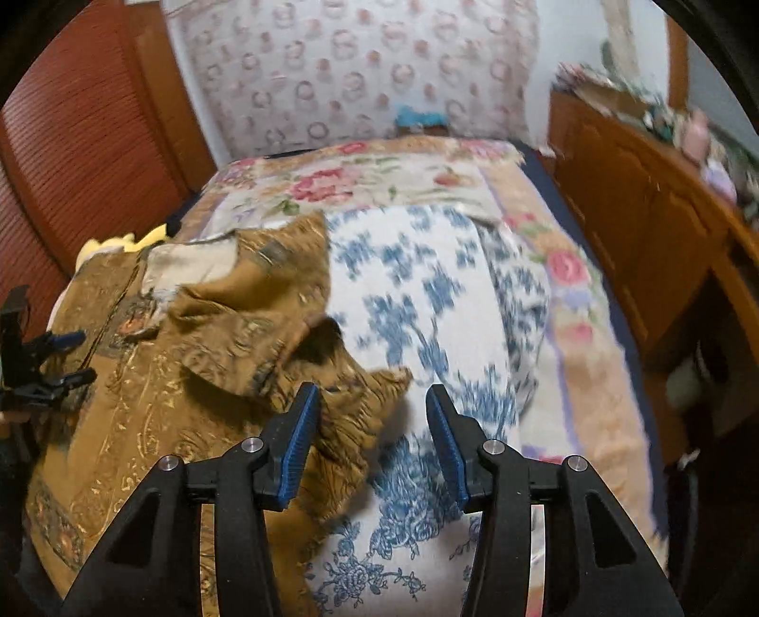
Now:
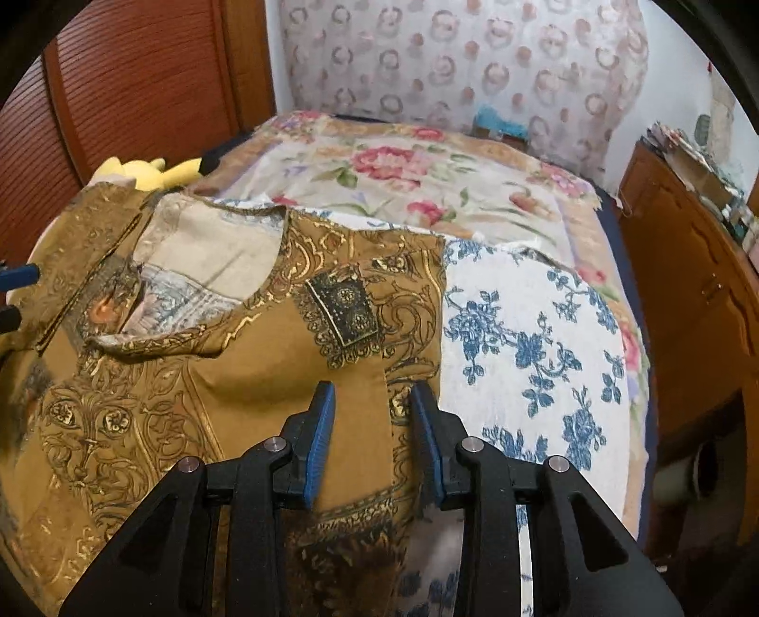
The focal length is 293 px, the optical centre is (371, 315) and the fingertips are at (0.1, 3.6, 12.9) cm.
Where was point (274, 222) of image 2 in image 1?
[231, 240]
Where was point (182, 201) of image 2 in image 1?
[167, 247]
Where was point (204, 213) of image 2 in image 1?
[185, 250]
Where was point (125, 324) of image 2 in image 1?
[149, 323]
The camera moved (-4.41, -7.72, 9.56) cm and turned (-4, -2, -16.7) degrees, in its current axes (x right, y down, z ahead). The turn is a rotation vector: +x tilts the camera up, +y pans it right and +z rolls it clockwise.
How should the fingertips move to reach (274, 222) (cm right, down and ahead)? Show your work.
In image 1: (231, 240)
Lens distortion: too large to triangulate
Depth by eye ≈ 20.0 cm
Right of the camera ≈ -7.2 cm
Down from the camera ≈ -6.8 cm
Offset = (right, down, depth) − fingertips = (-7.2, -6.8, 20.0) − (0.1, 3.6, 12.9) = (-7.3, -10.4, 7.1) cm
If I closed now, would that point be between the fingertips? no
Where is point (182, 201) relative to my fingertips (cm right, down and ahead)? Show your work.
In image 1: (167, 247)
Lens distortion: too large to triangulate
Depth by eye ≈ 21.6 cm
Right of the camera ≈ -17.7 cm
Down from the camera ≈ -10.6 cm
Offset = (right, down, depth) − fingertips = (-17.7, -10.6, 21.6) − (0.1, 3.6, 12.9) = (-17.8, -14.2, 8.7) cm
If I closed now, would that point be between the fingertips? no
